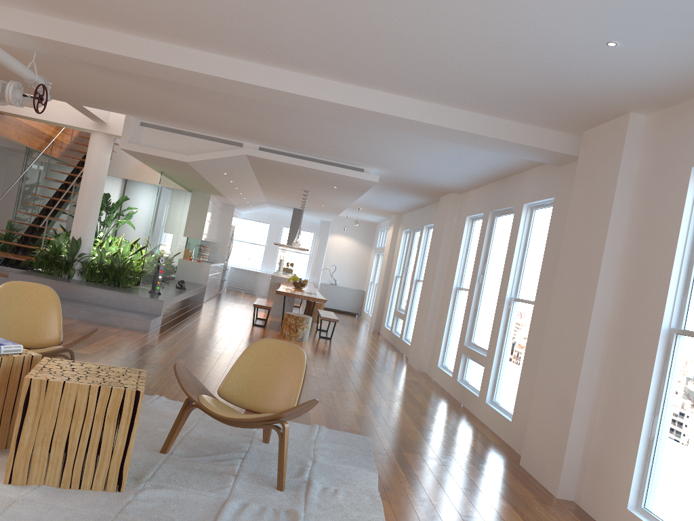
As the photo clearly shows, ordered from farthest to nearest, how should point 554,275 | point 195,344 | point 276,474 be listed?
1. point 195,344
2. point 554,275
3. point 276,474

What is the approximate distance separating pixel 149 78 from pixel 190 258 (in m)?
7.54

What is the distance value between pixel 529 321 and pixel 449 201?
3.52 metres

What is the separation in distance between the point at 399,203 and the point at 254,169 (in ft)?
10.8

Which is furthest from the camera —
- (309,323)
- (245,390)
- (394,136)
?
(309,323)

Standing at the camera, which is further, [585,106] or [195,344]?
[195,344]

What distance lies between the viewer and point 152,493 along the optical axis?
3.02 metres

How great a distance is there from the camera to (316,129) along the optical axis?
21.2 feet

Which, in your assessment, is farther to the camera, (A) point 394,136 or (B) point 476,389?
(B) point 476,389

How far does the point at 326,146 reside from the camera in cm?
732

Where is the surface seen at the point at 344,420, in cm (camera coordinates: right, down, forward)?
(-2, 140, 527)

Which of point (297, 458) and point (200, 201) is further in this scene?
point (200, 201)

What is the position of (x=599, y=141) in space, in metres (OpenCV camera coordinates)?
(1.96, -0.92, 4.67)

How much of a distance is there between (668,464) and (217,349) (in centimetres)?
534

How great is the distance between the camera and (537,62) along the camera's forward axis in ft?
12.3

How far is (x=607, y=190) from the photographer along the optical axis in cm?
440

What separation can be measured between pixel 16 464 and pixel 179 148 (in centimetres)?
575

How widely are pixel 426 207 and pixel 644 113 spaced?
6.93 m

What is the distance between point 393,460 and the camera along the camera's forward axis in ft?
14.4

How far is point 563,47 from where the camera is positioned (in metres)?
3.45

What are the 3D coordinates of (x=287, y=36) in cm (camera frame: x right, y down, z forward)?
(-41, -154, 412)

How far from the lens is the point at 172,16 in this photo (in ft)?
13.7

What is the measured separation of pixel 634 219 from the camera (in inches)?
166
